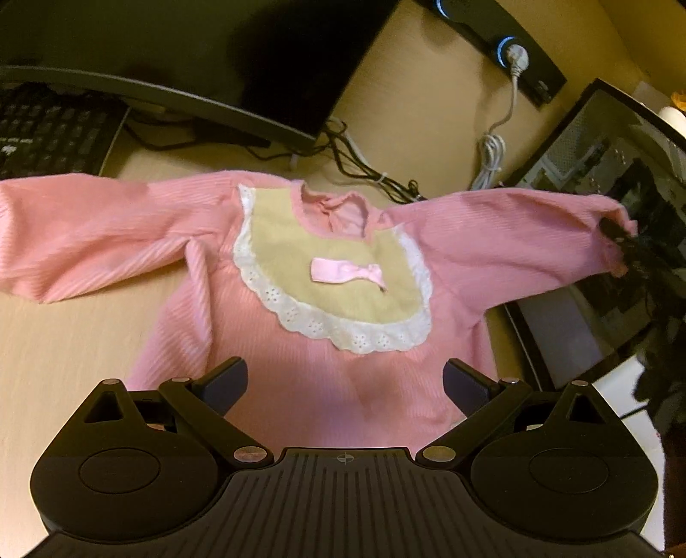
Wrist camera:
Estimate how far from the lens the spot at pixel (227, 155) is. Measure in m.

0.363m.

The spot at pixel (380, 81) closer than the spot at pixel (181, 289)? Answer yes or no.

No.

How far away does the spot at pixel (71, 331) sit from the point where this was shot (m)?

0.154m.

